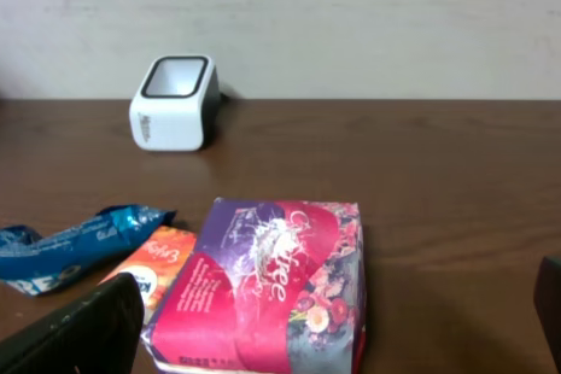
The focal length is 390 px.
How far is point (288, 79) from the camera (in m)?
0.585
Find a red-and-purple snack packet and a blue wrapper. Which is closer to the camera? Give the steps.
Red-and-purple snack packet: pixel (261, 311), depth: about 21.9 cm
Blue wrapper: pixel (35, 262), depth: about 27.4 cm
Depths: 21.9 < 27.4
Closer to the camera: red-and-purple snack packet
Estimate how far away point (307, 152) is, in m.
0.475
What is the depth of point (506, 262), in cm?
32.1
